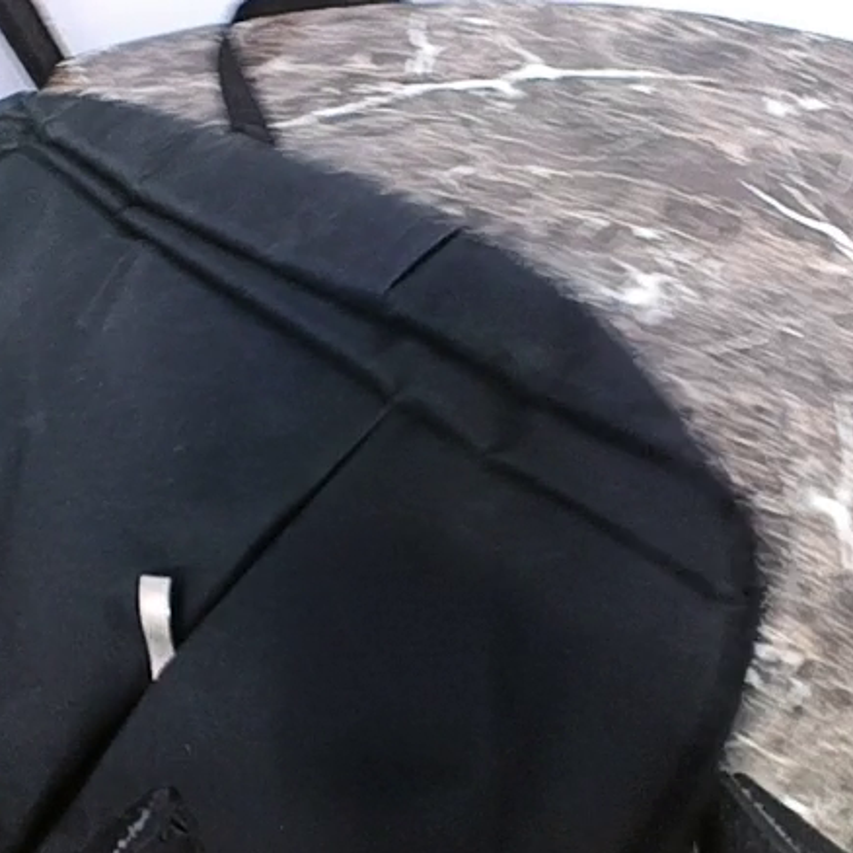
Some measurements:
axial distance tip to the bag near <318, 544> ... 0.125 m
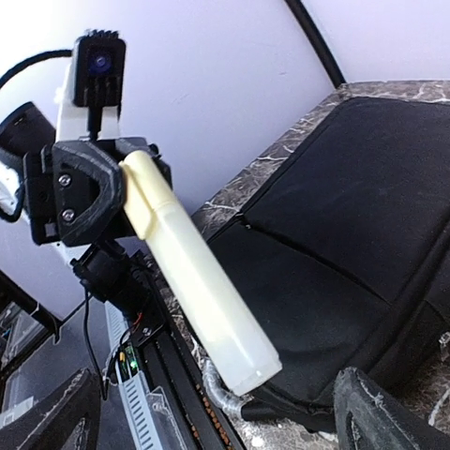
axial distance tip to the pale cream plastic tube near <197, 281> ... 0.031 m
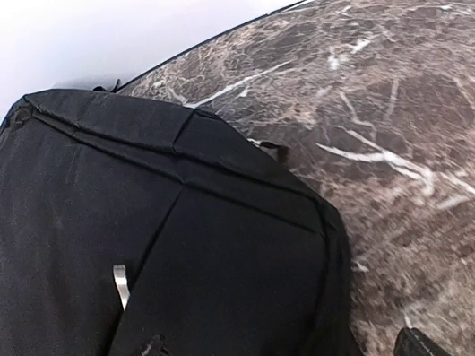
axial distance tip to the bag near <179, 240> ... 0.074 m
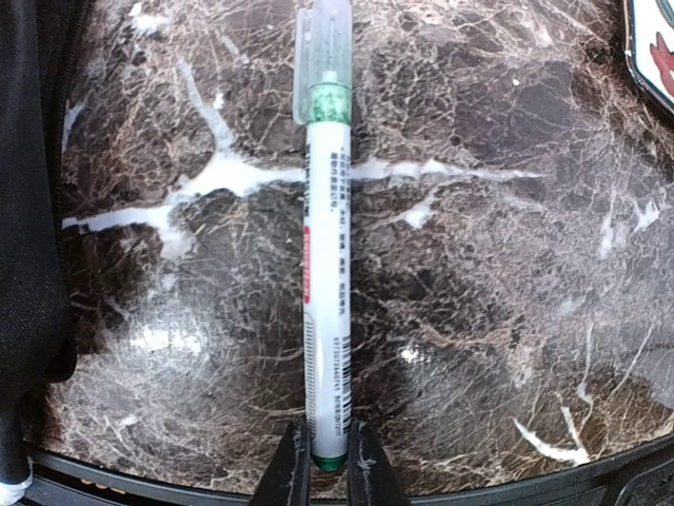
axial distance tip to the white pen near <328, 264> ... 0.012 m
